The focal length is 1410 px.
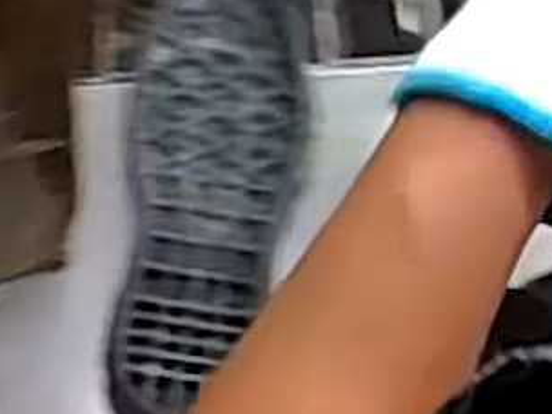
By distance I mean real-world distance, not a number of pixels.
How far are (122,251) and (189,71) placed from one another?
0.416ft

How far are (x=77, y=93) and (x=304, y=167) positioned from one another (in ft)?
0.466

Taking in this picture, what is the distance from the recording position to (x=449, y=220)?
15.04 inches

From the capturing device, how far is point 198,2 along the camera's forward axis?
0.852 meters

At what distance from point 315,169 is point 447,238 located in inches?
17.51

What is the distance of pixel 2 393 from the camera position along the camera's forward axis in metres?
0.761

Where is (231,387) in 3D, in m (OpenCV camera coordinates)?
(-0.012, 0.049, 0.380)

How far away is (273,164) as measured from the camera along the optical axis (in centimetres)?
82.2

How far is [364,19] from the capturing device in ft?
4.224

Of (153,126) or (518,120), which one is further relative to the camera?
(153,126)

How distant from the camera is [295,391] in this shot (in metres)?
0.371

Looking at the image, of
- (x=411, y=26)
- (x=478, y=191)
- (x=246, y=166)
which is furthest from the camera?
(x=411, y=26)

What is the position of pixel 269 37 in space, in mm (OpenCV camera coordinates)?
(-4, -103, 851)

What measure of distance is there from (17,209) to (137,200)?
103 mm

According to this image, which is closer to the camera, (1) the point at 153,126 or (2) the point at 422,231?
(2) the point at 422,231

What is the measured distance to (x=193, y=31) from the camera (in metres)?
0.848

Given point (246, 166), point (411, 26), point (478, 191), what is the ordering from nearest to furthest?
point (478, 191) < point (246, 166) < point (411, 26)

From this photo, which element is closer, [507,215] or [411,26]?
[507,215]

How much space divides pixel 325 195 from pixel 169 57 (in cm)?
12.7

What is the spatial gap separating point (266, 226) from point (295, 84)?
0.319 ft

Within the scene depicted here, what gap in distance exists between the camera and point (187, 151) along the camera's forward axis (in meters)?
0.815

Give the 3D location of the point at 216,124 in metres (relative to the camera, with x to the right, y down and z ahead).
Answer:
(-0.035, -0.049, 0.828)

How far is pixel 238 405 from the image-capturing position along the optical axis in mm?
374
